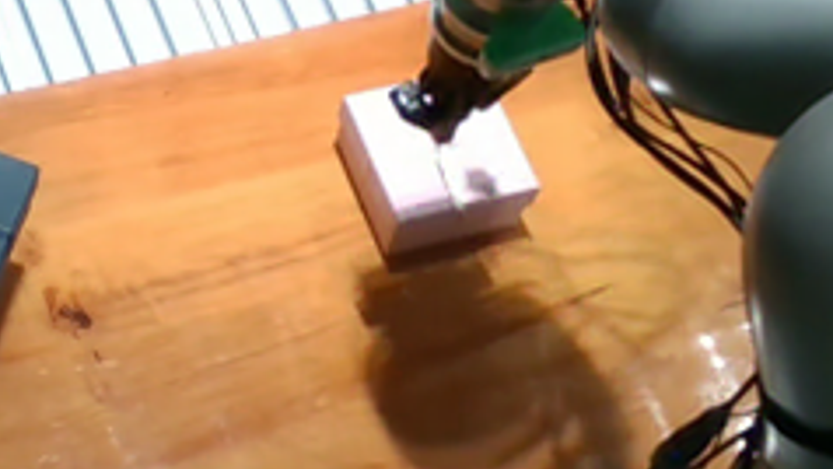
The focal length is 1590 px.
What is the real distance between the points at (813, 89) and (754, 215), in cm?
12.2
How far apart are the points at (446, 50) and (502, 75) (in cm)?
5.0
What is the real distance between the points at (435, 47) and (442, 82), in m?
0.035
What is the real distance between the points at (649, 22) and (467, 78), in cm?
36.2
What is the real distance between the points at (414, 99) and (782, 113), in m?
0.463
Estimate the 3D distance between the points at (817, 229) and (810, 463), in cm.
16.8
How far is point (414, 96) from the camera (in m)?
1.309
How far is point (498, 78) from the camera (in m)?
1.264
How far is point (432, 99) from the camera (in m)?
1.358
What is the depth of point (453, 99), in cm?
131.3
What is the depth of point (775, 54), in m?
0.863
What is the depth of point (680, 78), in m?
0.898
